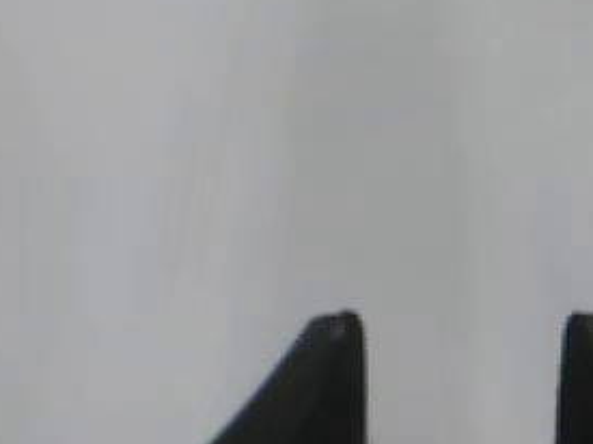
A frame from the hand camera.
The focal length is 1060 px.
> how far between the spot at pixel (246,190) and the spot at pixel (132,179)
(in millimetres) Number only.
39
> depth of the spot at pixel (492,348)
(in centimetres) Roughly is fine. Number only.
31
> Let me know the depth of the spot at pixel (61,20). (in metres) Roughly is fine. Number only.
0.42
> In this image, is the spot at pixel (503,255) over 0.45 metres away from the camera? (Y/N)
N.
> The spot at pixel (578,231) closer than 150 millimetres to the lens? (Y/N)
N.
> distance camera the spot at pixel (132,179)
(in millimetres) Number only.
364
